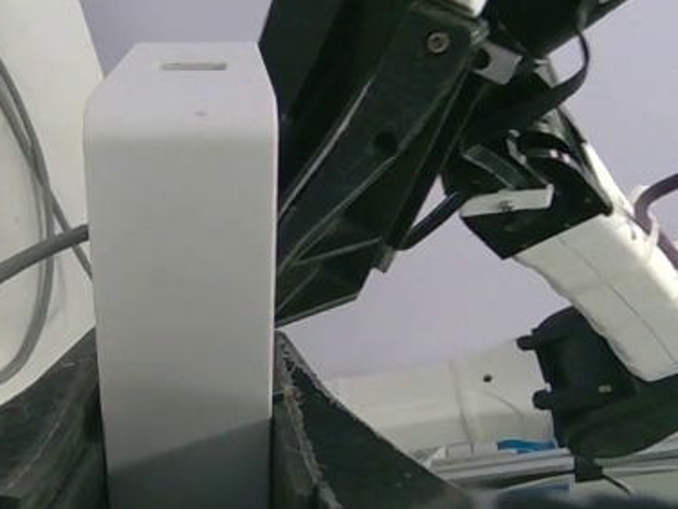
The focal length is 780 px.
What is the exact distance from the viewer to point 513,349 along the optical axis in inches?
22.95

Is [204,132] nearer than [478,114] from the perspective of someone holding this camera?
Yes

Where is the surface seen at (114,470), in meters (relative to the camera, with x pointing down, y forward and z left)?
(0.028, 0.099, 0.030)

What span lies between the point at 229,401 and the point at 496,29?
0.793 feet

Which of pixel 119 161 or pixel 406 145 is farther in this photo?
pixel 406 145

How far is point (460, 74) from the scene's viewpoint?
0.793ft

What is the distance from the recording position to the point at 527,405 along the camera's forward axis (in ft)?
1.85

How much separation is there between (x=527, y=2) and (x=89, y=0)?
620mm

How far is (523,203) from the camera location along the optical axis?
0.36m

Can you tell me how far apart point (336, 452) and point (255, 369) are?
0.055ft

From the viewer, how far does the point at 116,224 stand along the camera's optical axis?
8.8 cm

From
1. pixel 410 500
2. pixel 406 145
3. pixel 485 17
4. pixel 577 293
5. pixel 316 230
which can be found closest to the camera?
pixel 410 500

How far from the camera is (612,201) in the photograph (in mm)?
409

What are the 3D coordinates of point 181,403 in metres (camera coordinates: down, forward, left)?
(0.019, 0.097, 0.020)

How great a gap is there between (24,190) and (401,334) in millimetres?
511

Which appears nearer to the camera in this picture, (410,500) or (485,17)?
(410,500)

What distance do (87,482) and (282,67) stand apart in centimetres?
18.1

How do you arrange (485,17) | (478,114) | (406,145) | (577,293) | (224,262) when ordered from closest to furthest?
(224,262) < (406,145) < (485,17) < (478,114) < (577,293)

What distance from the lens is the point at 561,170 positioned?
1.223ft

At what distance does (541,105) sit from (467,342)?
650mm

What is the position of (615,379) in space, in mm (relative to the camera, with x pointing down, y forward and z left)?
(82, 543, -178)

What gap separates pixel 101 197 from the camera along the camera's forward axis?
87mm

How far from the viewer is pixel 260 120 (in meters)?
0.09
